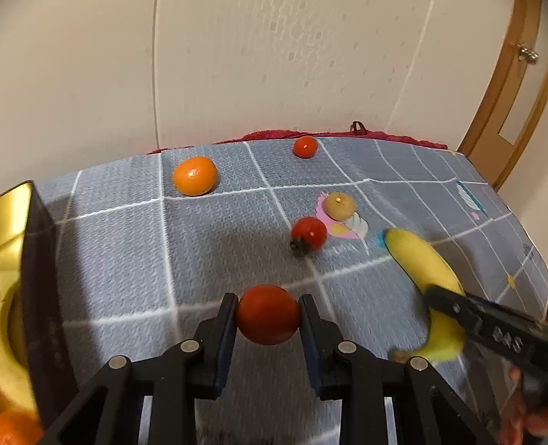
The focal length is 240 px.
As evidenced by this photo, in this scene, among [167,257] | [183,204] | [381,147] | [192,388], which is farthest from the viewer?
[381,147]

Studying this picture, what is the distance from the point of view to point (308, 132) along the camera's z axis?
0.361 meters

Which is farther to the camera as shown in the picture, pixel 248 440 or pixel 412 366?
pixel 248 440

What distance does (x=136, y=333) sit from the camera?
0.123m

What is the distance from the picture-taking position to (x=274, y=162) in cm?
27.4

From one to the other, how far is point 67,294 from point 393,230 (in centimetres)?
28.3

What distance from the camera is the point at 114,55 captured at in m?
0.173

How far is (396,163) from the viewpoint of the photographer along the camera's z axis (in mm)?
340

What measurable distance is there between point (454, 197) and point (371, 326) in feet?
1.024

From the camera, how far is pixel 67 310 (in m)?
0.117

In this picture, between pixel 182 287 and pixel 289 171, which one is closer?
pixel 182 287

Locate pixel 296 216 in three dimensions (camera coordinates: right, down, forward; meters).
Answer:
(0.020, -0.005, 0.220)

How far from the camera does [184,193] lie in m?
0.206

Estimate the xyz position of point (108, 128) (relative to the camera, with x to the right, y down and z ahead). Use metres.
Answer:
(-0.205, -0.121, 0.234)

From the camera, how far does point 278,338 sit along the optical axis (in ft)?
0.332

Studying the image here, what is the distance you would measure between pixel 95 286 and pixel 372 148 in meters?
0.388

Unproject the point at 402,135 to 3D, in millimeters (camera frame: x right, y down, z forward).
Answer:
(272, -188, 438)

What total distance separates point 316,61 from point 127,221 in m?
0.300

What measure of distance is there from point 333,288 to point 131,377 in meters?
0.149

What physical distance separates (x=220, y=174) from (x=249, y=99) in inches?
4.84

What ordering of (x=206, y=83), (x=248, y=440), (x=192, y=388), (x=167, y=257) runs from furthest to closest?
(x=206, y=83), (x=167, y=257), (x=248, y=440), (x=192, y=388)

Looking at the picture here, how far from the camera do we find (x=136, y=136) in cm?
26.1

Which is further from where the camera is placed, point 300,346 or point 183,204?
point 183,204
